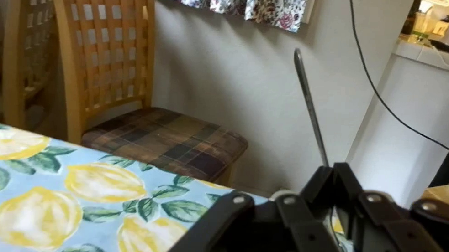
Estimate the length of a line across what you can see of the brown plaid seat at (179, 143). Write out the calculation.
True size ≈ 45.0 cm
Endpoints: (105, 121), (236, 161)
Size in pixels = √((236 − 105)² + (161 − 121)²) = 137 px
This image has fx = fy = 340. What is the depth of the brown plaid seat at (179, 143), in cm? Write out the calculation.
Depth = focal length × true size / size in pixels = 340 × 45.0 / 137 = 111.7 cm
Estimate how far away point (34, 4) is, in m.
0.899
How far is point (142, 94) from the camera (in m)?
1.266
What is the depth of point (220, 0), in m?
1.109
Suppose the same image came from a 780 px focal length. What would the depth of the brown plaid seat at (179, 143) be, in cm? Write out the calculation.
Depth = focal length × true size / size in pixels = 780 × 45.0 / 137 = 256.2 cm
